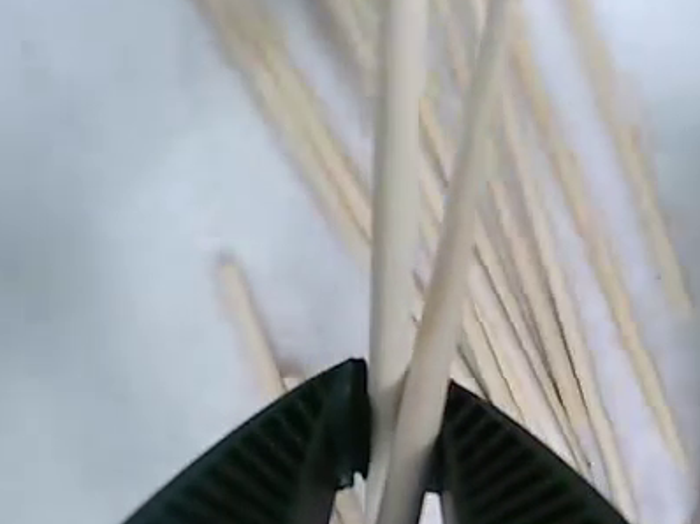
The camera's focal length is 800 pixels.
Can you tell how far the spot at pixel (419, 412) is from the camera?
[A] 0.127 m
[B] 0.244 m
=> [A]
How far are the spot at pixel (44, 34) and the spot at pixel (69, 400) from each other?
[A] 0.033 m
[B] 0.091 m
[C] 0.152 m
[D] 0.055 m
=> [B]
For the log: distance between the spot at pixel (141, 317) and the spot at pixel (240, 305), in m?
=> 0.025 m
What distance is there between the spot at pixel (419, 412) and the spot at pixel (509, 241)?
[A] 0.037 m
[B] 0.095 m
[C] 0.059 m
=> [B]
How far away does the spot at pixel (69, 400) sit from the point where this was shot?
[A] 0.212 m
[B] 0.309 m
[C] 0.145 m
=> [A]
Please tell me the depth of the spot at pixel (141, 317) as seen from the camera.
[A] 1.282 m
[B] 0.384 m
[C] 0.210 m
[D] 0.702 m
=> [C]
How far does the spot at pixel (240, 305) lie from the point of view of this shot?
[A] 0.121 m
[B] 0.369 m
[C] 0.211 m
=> [C]
